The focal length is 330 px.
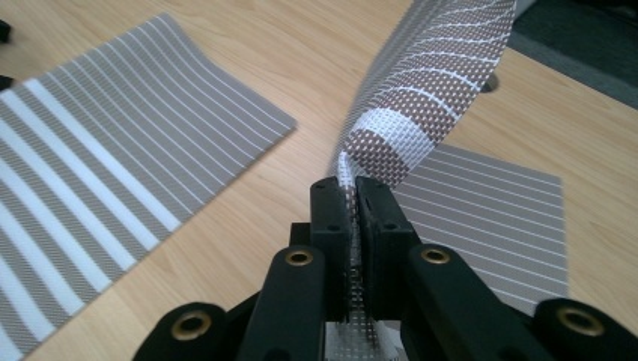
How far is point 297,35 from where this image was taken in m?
0.427

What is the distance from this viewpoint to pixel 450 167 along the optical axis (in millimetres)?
334

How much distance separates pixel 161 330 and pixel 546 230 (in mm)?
348

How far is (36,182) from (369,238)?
0.346 m

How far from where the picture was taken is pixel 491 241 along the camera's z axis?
0.296 metres

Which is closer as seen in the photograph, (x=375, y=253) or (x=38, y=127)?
(x=375, y=253)

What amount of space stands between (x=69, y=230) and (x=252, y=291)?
16.7 centimetres

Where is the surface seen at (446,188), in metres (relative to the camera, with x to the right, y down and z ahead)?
(0.127, 0.007, 0.321)

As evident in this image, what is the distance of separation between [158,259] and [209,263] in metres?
0.043

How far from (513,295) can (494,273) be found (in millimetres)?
22

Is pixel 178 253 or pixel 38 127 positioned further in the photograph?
pixel 38 127

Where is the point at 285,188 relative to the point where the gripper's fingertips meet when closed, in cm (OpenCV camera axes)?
(-4.0, -0.1, 20.0)

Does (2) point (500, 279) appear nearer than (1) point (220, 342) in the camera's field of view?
No

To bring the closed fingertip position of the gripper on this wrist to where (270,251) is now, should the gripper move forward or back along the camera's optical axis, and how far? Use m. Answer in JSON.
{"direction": "forward", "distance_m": 0.169}

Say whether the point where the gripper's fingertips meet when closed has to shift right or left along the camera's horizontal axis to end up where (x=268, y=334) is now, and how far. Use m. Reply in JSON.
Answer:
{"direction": "left", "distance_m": 0.017}

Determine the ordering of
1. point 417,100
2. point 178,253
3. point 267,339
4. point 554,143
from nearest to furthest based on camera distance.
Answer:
point 267,339 → point 417,100 → point 178,253 → point 554,143

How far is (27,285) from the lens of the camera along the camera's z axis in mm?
256

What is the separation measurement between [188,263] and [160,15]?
0.287 m

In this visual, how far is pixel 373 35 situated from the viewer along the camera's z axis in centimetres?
43.5

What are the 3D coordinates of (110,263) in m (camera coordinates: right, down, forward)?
(-0.171, 0.068, 0.268)

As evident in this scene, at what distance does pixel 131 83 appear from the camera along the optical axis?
0.352 metres

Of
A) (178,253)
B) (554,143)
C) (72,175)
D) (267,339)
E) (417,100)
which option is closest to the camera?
(267,339)

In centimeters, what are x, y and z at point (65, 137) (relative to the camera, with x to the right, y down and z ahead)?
(-24.8, -4.3, 31.8)

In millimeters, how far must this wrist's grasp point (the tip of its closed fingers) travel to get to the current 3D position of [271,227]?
189

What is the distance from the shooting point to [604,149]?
0.359 metres

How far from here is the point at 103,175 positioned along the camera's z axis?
0.307m

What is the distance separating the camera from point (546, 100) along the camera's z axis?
393mm
